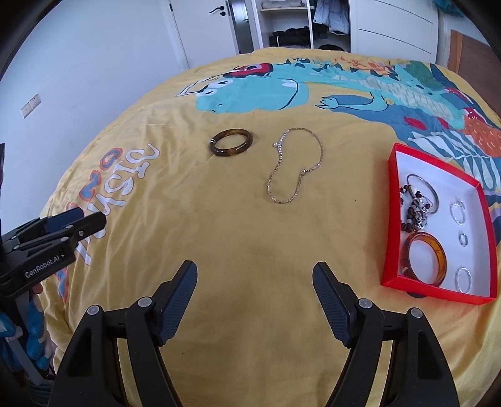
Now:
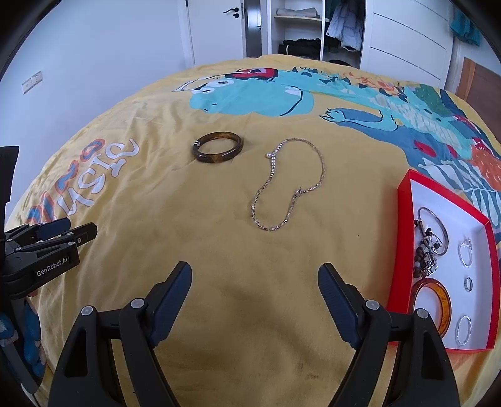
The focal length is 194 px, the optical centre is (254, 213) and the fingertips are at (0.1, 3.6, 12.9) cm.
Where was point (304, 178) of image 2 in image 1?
[307, 160]
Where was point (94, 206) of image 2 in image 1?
[127, 205]
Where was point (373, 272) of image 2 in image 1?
[371, 226]
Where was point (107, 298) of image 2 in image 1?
[154, 276]
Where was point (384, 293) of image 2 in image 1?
[382, 244]
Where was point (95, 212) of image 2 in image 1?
[129, 209]
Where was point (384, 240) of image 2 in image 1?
[378, 201]
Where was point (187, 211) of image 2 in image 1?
[215, 196]
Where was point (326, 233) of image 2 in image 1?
[328, 201]
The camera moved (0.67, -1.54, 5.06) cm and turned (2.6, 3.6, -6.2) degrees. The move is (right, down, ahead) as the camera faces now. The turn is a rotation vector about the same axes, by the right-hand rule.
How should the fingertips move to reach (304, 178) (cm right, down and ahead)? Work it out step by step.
Same point in image 1: (307, 160)
Lens distortion: small
With the camera's turn undone = (307, 160) rotated by (-2.6, -3.6, 6.2) degrees = (298, 175)
Parallax in x = 298 - 304 = -6 px, too small to triangulate
Estimated depth ≈ 23.1 cm
Right of the camera ≈ 6.2 cm
Down from the camera ≈ -4.3 cm
From the fingertips = (right, down, depth) - fingertips = (6.2, -4.3, 23.1) - (0.1, 3.6, 12.9) = (6.1, -7.9, 10.2) cm
Between the fingers? no
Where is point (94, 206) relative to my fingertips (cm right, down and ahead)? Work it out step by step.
Same point in image 1: (127, 205)
Lens distortion: too large to triangulate
Estimated depth ≈ 21.3 cm
Right of the camera ≈ -23.7 cm
Down from the camera ≈ -1.1 cm
From the fingertips = (right, down, depth) - fingertips = (-23.7, -1.1, 21.3) - (0.1, 3.6, 12.9) = (-23.8, -4.7, 8.4) cm
Between the fingers? no
